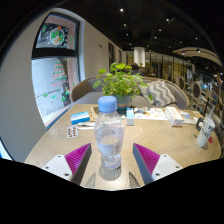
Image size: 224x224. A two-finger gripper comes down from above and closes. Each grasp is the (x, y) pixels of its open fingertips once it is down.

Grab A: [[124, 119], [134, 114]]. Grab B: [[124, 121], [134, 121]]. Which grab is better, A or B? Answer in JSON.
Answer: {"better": "B", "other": "blocked"}

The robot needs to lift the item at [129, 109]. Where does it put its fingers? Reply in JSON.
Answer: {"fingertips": [[125, 119], [134, 118]]}

